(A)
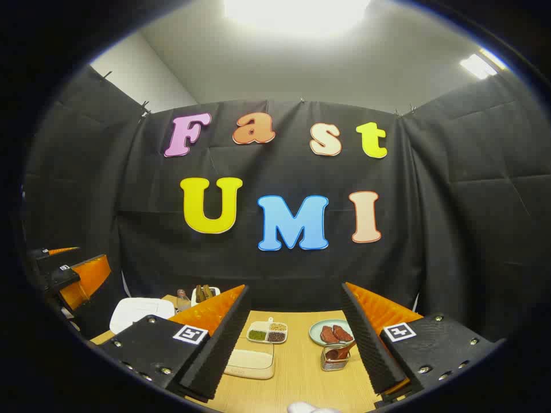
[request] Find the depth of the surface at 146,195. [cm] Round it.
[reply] Approx. 89 cm.
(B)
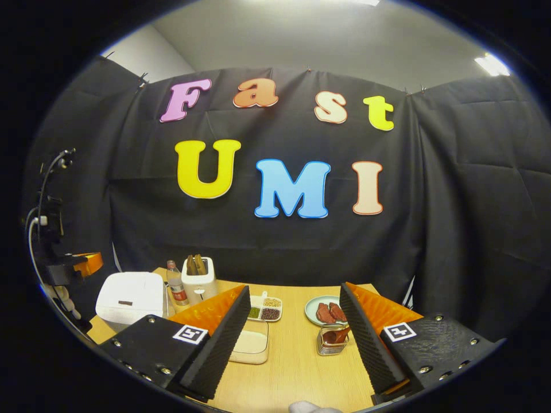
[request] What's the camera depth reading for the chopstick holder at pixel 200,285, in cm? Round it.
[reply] Approx. 53 cm.
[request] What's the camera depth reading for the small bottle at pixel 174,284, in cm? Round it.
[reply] Approx. 53 cm.
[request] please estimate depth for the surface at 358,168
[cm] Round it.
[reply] Approx. 86 cm.
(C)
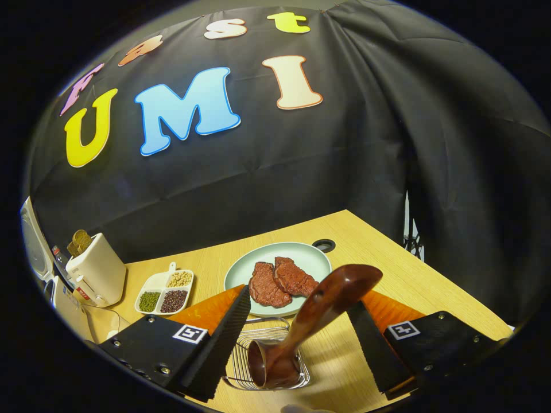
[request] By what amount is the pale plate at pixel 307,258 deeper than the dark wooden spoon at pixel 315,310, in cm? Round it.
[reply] Approx. 27 cm.
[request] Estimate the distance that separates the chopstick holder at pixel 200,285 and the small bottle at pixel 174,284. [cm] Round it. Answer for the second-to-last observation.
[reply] Approx. 11 cm.
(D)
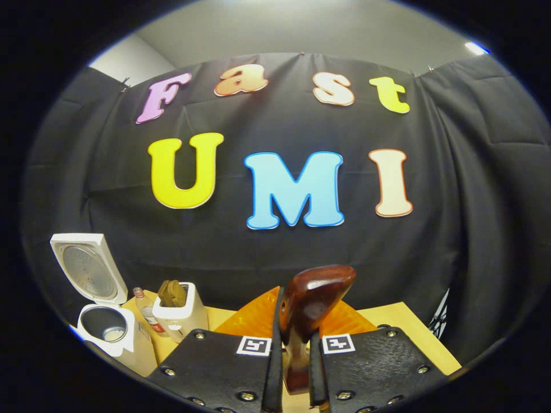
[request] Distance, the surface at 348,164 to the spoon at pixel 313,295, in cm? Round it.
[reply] Approx. 67 cm.
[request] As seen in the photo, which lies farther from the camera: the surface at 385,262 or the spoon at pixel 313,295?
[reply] The surface at 385,262.
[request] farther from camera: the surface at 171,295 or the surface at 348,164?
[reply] The surface at 348,164.
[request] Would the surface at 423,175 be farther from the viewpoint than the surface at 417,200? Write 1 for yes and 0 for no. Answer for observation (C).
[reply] 0
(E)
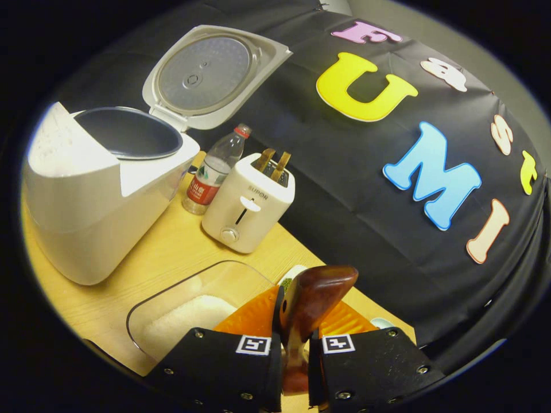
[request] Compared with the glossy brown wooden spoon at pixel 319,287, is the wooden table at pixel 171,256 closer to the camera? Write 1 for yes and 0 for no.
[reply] 0
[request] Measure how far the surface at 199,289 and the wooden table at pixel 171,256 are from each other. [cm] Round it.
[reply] Approx. 7 cm.
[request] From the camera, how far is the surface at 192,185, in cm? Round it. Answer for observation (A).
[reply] Approx. 91 cm.
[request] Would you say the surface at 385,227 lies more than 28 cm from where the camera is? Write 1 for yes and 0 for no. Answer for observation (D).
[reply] 1
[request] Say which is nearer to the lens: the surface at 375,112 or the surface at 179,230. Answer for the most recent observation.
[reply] The surface at 179,230.
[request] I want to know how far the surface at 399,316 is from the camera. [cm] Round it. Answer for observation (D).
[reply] Approx. 43 cm.
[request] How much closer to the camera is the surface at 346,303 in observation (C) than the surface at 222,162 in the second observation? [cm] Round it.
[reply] 75 cm.
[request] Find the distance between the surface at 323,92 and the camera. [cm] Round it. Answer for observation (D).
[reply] Approx. 64 cm.
